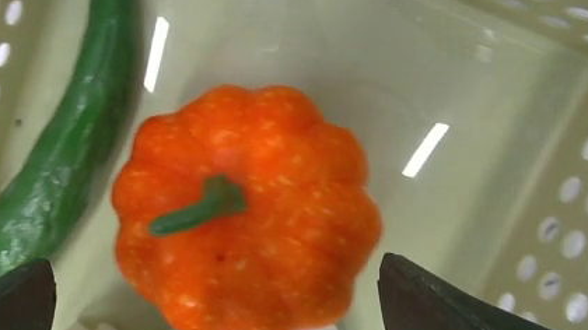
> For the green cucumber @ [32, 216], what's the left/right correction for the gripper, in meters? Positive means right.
-0.064
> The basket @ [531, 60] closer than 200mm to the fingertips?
Yes
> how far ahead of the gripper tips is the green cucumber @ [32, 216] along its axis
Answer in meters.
0.036
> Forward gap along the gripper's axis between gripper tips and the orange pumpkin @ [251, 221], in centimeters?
1.0
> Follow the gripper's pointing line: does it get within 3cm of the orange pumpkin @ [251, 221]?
Yes
